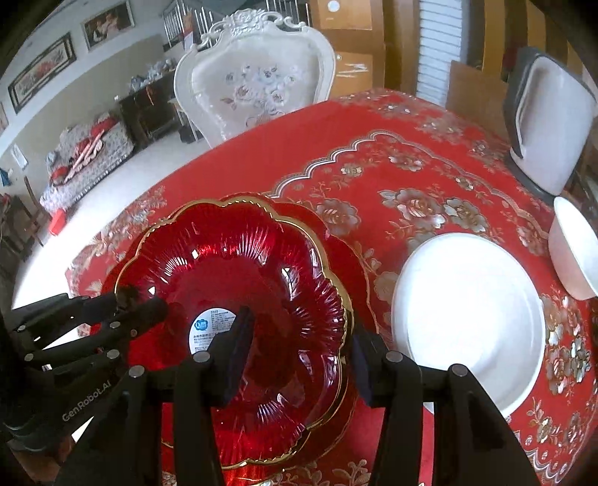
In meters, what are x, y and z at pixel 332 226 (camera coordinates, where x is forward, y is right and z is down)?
(0.210, 0.033, -0.025)

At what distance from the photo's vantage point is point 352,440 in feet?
0.358

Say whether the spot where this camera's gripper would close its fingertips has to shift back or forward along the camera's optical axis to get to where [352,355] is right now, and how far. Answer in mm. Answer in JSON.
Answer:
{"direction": "back", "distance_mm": 36}

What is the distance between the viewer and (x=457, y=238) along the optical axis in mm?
136

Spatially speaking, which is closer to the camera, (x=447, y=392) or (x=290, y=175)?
(x=447, y=392)

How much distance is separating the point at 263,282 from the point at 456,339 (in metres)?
0.150

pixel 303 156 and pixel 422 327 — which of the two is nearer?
pixel 422 327

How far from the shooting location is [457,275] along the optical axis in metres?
0.141

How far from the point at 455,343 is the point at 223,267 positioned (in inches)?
7.17

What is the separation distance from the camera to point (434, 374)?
0.223 feet

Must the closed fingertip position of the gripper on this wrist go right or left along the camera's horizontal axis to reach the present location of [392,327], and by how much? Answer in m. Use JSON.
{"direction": "right", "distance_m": 0.050}

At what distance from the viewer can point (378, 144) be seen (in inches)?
11.47

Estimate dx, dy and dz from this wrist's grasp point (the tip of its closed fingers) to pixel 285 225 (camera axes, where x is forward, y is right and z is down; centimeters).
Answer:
(0.8, -0.8, -5.3)

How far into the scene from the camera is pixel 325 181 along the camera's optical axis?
249 mm

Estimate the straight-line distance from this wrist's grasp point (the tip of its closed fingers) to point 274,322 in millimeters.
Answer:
18

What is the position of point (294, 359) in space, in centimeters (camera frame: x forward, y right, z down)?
(12.2, -0.1, 6.0)

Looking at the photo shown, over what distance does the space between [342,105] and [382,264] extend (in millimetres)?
384

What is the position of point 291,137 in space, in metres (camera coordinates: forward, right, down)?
(0.321, -0.007, -0.177)

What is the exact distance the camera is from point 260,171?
27.6cm

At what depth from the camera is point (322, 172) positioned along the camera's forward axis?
26.0 centimetres

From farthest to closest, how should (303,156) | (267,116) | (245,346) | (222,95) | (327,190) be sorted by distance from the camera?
(267,116)
(222,95)
(303,156)
(327,190)
(245,346)

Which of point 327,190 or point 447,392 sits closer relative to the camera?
point 447,392

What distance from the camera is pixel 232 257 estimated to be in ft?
0.532

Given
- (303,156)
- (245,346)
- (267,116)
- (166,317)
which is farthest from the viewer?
(267,116)

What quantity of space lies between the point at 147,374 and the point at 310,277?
9.6 centimetres

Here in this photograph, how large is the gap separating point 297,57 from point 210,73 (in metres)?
0.256

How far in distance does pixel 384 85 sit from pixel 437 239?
0.951 m
